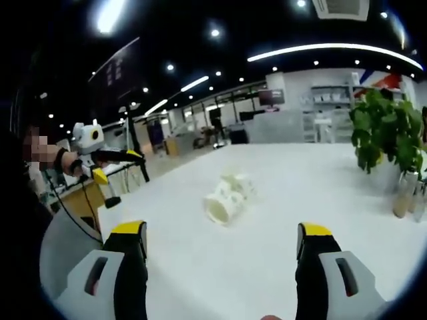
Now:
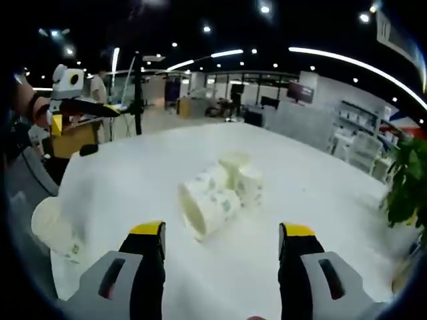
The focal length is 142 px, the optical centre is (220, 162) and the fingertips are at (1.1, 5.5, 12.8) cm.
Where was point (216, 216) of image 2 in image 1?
[230, 205]
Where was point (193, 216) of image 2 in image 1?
[217, 212]
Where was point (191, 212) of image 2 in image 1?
[215, 210]
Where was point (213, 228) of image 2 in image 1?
[230, 213]
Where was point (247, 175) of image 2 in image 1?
[240, 178]
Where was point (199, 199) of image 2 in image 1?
[218, 199]
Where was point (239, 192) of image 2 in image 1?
[239, 190]
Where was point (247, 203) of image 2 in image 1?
[247, 196]
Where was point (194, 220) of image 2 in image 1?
[218, 214]
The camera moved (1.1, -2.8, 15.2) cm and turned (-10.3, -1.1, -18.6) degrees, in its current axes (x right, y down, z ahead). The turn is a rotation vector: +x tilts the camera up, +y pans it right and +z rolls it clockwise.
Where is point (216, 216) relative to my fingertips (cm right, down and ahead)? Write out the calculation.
Same point in image 1: (230, 205)
Lens distortion: small
Corrected for the turn = (230, 205) rotated by (10.3, 1.1, 18.6) degrees = (223, 180)
Parallax in y = 180 − 216 = -36 px
Pixels from centre = 180 − 162 = 18 px
Depth = (focal length × move down − pixels from centre × move ahead) / parallax = (142 × (-2.8) − 18 × 15.2) / (-36) = (-397.6 − 273.6) / (-36) = -671.2 / (-36) = 18.6 cm
Right of the camera ≈ -0.5 cm
Down from the camera ≈ 7.5 cm
From the fingertips = (right, down, depth) − fingertips = (-0.5, 7.5, 18.6) − (1.1, 5.5, 12.8) = (-1.6, 2.0, 5.8) cm
If I closed now, would that point be between the fingertips? no
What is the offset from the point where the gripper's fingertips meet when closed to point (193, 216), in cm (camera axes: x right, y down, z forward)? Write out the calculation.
Same point in image 1: (217, 212)
Lens distortion: small
Corrected for the turn = (217, 212) rotated by (10.3, 1.1, 18.6) degrees = (209, 182)
Parallax in y = 182 − 216 = -34 px
Pixels from centre = 182 − 162 = 20 px
Depth = (focal length × move down − pixels from centre × move ahead) / parallax = (142 × (-2.8) − 20 × 15.2) / (-34) = (-397.6 − 304) / (-34) = -701.6 / (-34) = 20.6 cm
Right of the camera ≈ -4.2 cm
Down from the camera ≈ 8.4 cm
From the fingertips = (right, down, depth) − fingertips = (-4.2, 8.4, 20.6) − (1.1, 5.5, 12.8) = (-5.3, 2.9, 7.8) cm
If I closed now, would that point be between the fingertips? no
